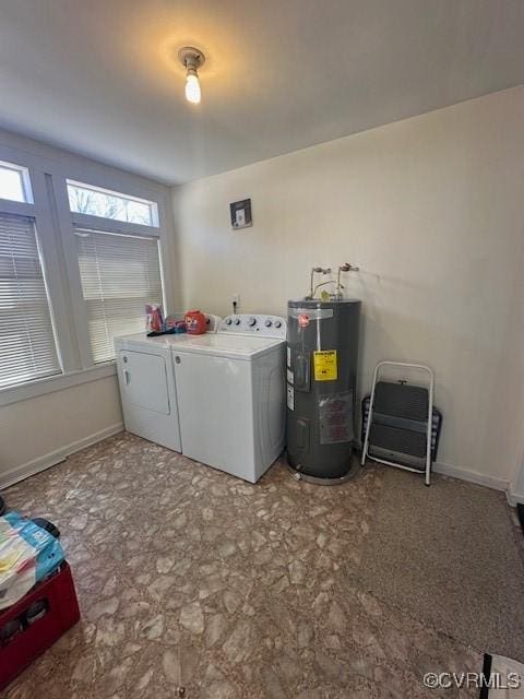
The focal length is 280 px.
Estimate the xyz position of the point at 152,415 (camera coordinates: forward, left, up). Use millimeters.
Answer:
(2547, 994, -599)

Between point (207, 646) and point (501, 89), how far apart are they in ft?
10.3

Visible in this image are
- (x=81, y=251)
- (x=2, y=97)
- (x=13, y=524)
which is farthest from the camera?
(x=81, y=251)

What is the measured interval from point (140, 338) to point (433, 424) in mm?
2498

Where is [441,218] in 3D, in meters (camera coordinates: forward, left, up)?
(1.87, -1.19, 0.87)

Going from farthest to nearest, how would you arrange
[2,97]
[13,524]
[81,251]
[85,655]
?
1. [81,251]
2. [2,97]
3. [13,524]
4. [85,655]

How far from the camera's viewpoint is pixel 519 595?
4.27 ft

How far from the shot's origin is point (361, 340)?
7.47 feet

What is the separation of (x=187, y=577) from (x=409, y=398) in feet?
5.95

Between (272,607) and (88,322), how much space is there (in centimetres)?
251

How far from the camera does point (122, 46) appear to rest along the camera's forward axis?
50.6 inches

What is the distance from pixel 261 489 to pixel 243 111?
2.53m

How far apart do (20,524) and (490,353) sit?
111 inches

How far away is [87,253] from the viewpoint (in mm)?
2518

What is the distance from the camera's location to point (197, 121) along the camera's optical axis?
188 cm

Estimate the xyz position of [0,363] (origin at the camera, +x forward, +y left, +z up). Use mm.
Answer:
(2055, 1912, -100)

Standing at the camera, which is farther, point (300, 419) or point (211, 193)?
point (211, 193)

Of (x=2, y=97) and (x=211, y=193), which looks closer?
(x=2, y=97)

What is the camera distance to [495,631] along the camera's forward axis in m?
1.17

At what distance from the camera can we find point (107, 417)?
2.75m

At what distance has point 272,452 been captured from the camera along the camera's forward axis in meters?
2.25

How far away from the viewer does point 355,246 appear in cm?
218
